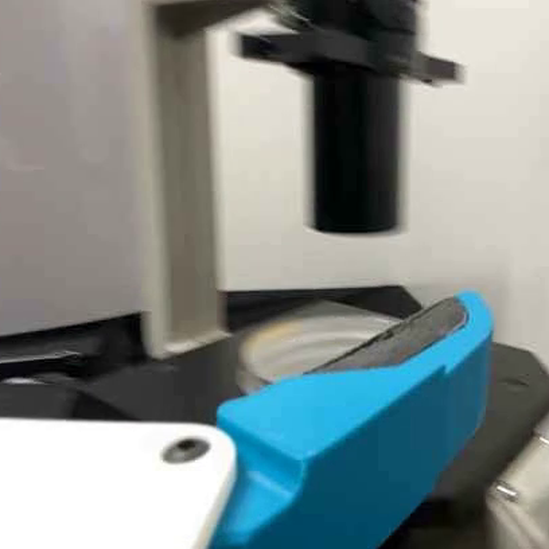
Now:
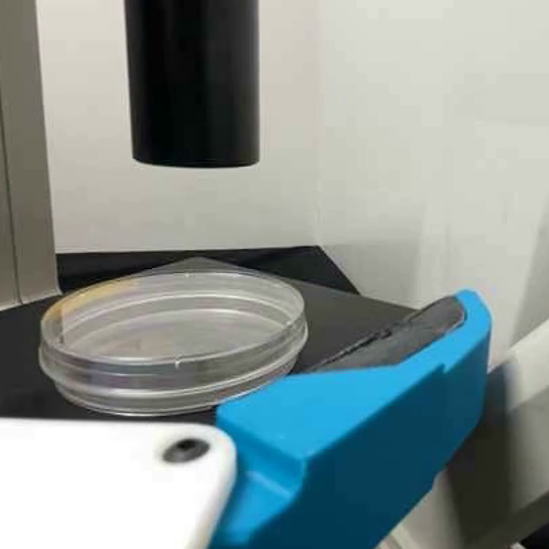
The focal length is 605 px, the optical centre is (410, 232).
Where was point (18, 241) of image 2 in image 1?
[193, 290]
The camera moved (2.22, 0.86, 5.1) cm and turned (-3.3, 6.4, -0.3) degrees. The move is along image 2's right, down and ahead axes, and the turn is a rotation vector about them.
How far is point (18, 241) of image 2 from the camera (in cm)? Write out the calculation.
In image 1: (193, 290)
Lens distortion: small
Corrected for the turn = (193, 290) rotated by (3.3, -6.4, 0.3) degrees = (114, 256)
Disparity in x = 114 − 18 = 96 px
Pixels from centre = 114 − 410 = -296 px
Depth = (focal length × move right − pixels from centre × move ahead) / disparity = (605 × 2.22 − (-296) × 5.1) / 96 = (1343.1 − (-1509.6)) / 96 = 2852.7 / 96 = 29.7 cm
